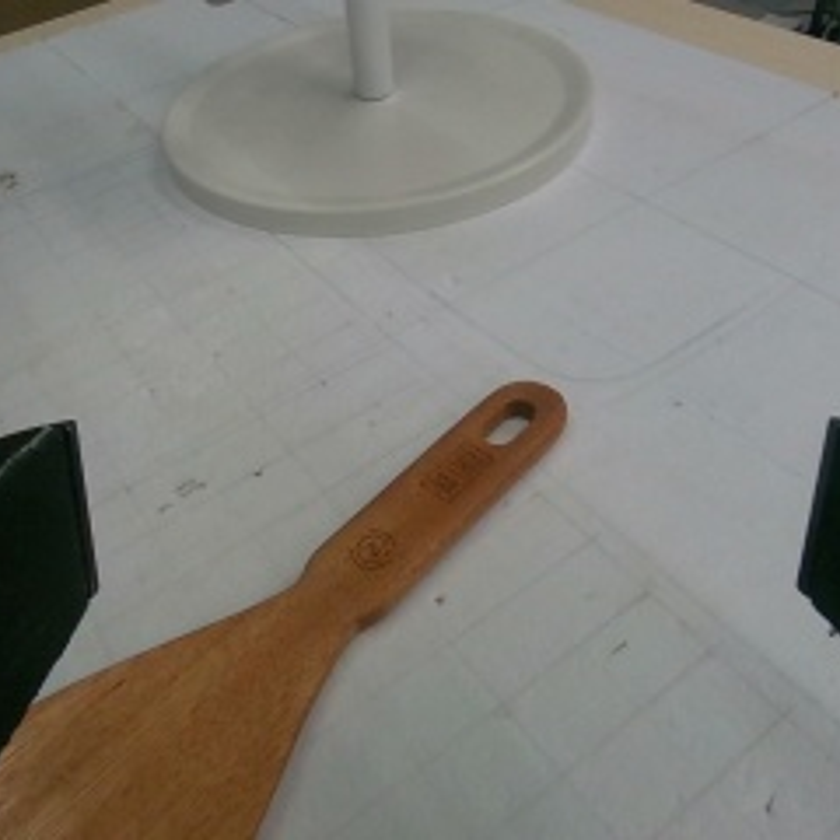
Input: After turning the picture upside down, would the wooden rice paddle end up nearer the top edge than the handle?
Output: Yes
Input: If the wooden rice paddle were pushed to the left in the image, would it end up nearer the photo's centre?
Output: No
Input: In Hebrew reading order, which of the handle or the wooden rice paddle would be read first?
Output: The handle
